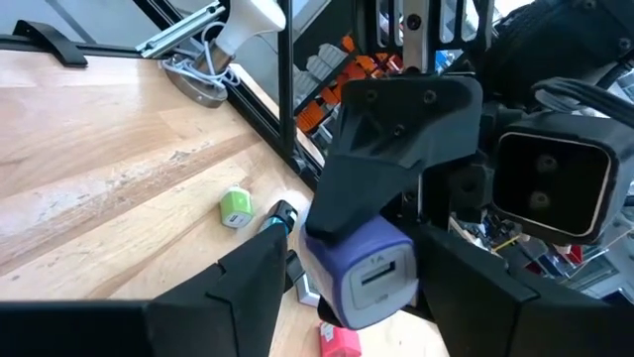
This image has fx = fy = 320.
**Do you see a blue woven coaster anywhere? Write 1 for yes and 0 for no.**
0

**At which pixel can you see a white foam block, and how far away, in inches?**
I don't see a white foam block.

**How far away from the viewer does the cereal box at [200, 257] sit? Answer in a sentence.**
I can't find the cereal box in this picture.

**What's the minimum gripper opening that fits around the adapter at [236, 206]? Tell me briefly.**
Looks like 1.4in.

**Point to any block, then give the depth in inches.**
[366, 268], 3.7in

